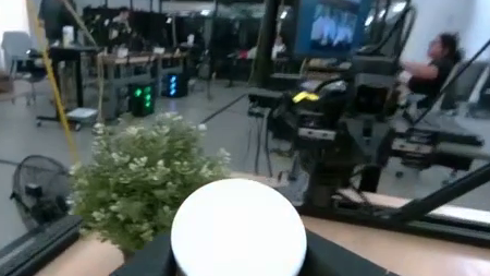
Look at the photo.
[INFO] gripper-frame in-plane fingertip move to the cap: Right by 0.00 meters / up by 0.01 meters
